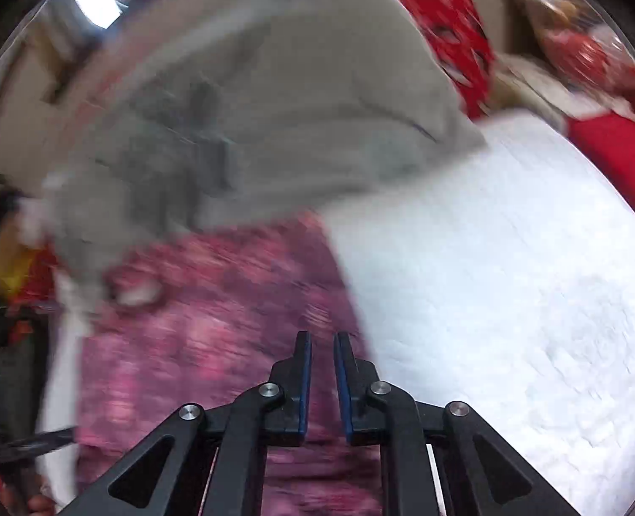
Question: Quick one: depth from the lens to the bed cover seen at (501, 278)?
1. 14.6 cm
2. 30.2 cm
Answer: 1.

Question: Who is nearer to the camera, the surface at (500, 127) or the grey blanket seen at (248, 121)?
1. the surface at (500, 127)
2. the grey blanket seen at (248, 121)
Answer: 2.

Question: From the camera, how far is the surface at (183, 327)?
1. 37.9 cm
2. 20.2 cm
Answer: 2.

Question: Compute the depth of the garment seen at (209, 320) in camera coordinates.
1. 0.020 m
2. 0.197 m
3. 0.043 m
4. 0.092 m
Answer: 2.

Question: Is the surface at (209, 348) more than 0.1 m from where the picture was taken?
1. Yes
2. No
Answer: 1.

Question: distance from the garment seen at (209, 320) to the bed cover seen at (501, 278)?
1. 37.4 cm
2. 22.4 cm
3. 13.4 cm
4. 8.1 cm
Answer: 2.

